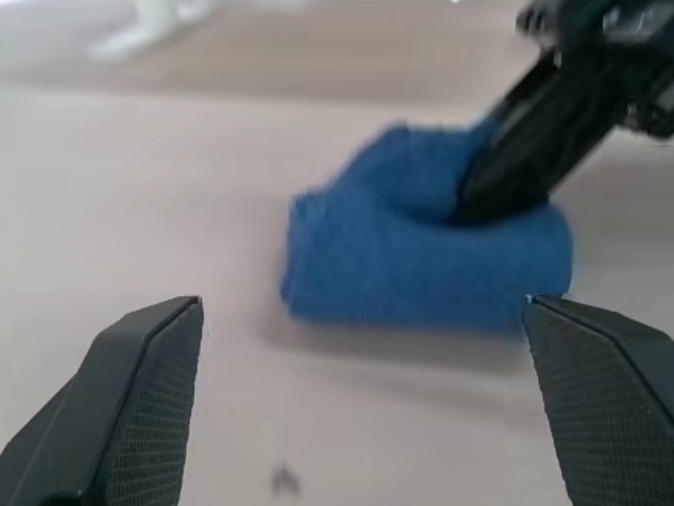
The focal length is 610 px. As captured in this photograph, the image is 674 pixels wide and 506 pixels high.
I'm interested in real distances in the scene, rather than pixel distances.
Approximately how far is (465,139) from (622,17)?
0.184 feet

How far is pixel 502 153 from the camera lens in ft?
0.65

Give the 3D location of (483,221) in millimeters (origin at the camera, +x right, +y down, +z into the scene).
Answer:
(47, -10, 199)

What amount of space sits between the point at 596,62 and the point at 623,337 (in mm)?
131

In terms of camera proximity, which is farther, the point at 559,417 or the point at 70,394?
the point at 559,417

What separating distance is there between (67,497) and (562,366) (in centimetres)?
7.1

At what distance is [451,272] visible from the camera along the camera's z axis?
0.18 meters

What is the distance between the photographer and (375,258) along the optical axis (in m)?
0.18

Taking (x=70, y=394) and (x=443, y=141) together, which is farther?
(x=443, y=141)

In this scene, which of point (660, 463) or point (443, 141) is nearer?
point (660, 463)

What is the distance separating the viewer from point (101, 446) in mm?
62

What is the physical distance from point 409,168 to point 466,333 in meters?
0.06

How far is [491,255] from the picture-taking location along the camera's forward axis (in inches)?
7.01

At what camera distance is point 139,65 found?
434mm

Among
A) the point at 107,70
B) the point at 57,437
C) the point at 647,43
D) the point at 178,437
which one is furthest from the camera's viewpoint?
the point at 107,70

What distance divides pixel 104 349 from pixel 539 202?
0.518ft

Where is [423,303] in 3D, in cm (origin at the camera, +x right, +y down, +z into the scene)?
(2.5, 1.5, 18.0)

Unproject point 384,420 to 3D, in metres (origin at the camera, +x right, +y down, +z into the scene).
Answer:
(0.012, 0.044, 0.159)

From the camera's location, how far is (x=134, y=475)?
6.7 centimetres

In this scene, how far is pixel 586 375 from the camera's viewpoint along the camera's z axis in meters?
0.09

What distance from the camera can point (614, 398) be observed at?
0.252 feet

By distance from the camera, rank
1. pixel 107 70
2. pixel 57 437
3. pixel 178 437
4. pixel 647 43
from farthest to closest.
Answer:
pixel 107 70 → pixel 647 43 → pixel 178 437 → pixel 57 437

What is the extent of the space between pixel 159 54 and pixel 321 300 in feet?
1.10
